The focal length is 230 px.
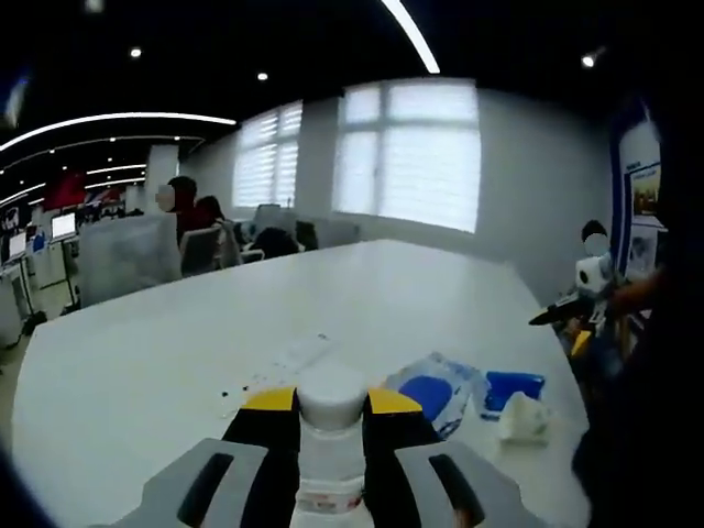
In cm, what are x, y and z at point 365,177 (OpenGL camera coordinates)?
(24.6, 108.1, -232.6)

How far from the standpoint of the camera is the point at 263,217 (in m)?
2.591

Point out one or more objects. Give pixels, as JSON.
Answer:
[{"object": "bottle", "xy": [330, 440]}]

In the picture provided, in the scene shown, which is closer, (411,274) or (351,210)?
(411,274)

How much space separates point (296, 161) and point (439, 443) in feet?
10.568

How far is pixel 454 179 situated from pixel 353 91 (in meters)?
1.612

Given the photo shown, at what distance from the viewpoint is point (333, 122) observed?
2340 millimetres

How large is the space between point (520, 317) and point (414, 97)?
2.353 meters

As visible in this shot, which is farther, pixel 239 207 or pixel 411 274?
pixel 239 207

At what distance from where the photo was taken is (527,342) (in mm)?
458

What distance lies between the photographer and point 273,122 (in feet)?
9.272

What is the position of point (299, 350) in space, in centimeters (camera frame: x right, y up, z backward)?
(-8.2, -13.6, -42.5)

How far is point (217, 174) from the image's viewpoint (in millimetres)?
3818

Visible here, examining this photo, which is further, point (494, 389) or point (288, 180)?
point (288, 180)

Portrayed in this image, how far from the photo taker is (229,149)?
348.9cm

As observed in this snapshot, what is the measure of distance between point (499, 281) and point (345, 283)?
31.66 inches

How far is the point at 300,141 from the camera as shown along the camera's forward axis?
8.650 feet

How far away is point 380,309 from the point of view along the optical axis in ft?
2.034
